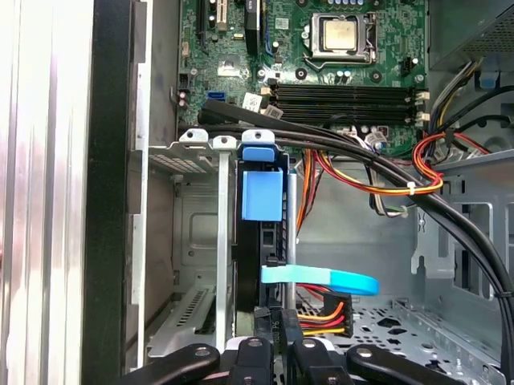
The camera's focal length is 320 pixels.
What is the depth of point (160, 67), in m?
0.261
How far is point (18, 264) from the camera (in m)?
0.322
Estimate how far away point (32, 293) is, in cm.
32.2
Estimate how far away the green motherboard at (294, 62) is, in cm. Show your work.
Real size ≈ 24.4 cm
Opposite edges: (180, 62), (424, 62)
Apparent size = 424 − 180 = 244 px
Distance = focal length × real size ÷ apparent size = 320 × 24.4 ÷ 244 = 32.0 cm
